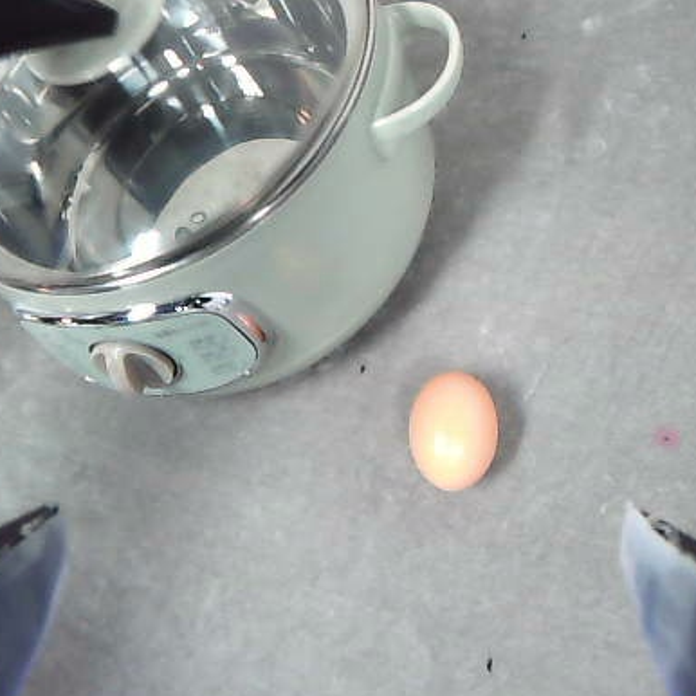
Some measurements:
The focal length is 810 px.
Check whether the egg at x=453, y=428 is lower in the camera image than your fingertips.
no
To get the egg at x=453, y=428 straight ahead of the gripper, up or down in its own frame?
down
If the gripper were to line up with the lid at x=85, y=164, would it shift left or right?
left
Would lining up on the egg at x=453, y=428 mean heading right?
yes
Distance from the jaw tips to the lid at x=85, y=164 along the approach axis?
about 14.9 inches
